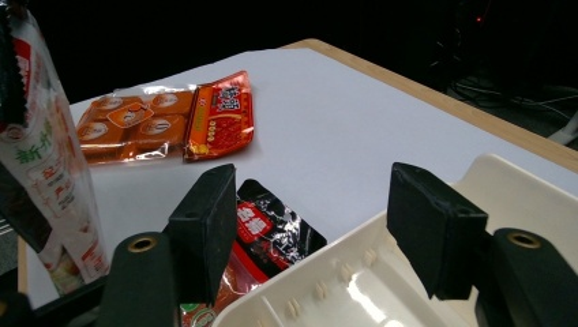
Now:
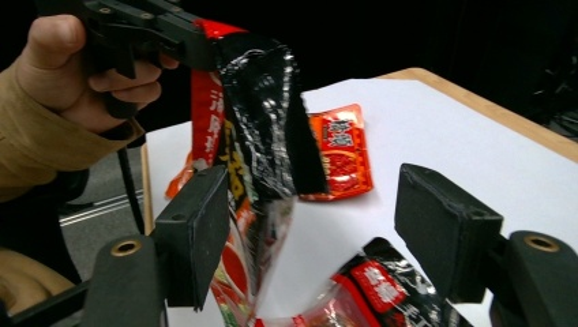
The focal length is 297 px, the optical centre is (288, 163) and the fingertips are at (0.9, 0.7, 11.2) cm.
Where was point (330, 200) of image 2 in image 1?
[214, 158]
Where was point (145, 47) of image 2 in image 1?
out of view
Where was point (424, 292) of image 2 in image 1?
[290, 221]
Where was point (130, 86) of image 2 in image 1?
out of view
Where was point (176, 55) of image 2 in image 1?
out of view
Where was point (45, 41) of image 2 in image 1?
out of view
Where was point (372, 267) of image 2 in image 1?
[245, 207]
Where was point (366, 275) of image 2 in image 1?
[238, 215]
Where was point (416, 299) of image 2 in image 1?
[282, 227]
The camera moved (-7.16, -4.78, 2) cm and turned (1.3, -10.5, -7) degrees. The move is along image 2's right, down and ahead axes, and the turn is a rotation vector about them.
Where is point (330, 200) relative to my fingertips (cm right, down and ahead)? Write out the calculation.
Match in image 1: (214, 158)
Lens distortion: small
With the camera's turn undone = (214, 158) rotated by (-1.3, 10.5, 7) degrees = (270, 159)
Disparity in x = 270 - 330 = -60 px
Pixels from centre = 270 - 288 = -18 px
Depth = (focal length × move right - pixels from centre × move ahead) / disparity = (297 × (-7.16) - (-18) × 2) / (-60) = (-2126.52 - (-36)) / (-60) = -2090.52 / (-60) = 34.8 cm
Right of the camera = (x - centre x) × depth / focal length = (330 - 288) × 34.8 / 297 = 4.9 cm
Down from the camera = (y - centre y) × depth / focal length = (200 - 163) × 34.8 / 297 = 4.3 cm
From the fingertips = (right, down, depth) - fingertips = (4.9, 4.3, 34.8) - (0.9, 0.7, 11.2) = (4.0, 3.6, 23.6) cm
Between the fingers? no
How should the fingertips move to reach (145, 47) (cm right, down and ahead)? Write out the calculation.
Match in image 1: out of view, so can't triangulate
Depth by eye ≈ 19.8 cm
Right of the camera = (x - centre x) × depth / focal length = (145 - 288) × 19.8 / 297 = -9.5 cm
Down from the camera = (y - centre y) × depth / focal length = (47 - 163) × 19.8 / 297 = -7.7 cm
From the fingertips = (right, down, depth) - fingertips = (-9.5, -7.7, 19.8) - (0.9, 0.7, 11.2) = (-10.4, -8.4, 8.6) cm
Between the fingers? no
